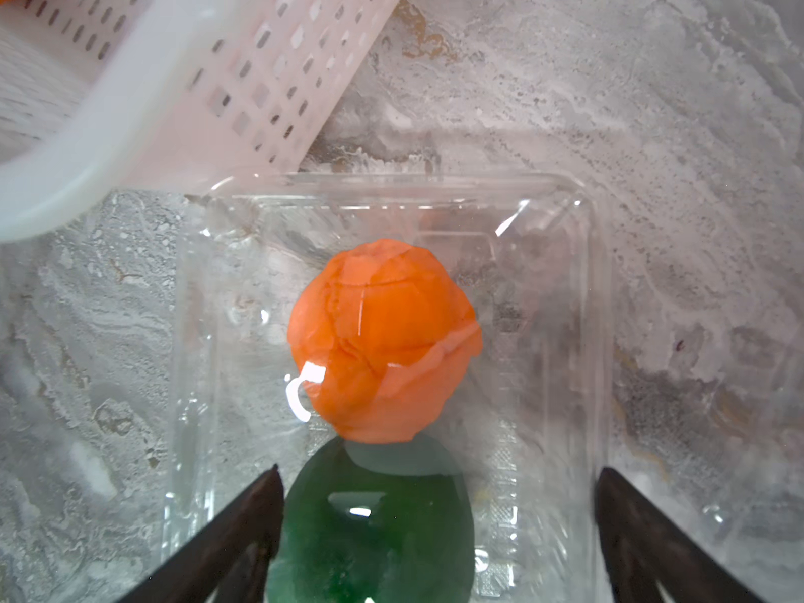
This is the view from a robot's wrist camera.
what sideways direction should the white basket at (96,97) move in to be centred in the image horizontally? right
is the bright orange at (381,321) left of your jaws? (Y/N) Y
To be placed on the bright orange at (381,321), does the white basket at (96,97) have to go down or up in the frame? down
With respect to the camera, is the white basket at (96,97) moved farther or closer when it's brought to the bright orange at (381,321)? farther
